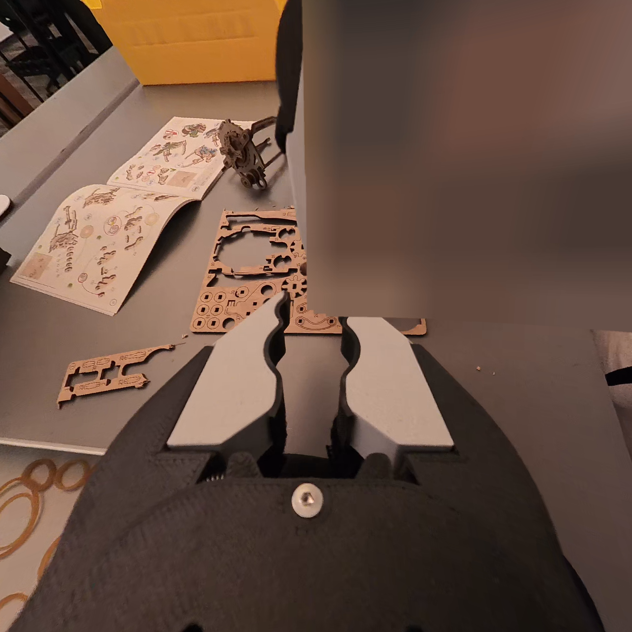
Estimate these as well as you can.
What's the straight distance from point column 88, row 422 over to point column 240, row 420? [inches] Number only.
7.4

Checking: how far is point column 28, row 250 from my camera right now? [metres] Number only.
0.283

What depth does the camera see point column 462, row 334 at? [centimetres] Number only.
18.4

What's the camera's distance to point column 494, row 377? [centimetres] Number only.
16.9

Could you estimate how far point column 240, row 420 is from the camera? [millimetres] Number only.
69

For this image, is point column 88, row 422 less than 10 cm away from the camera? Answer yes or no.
No

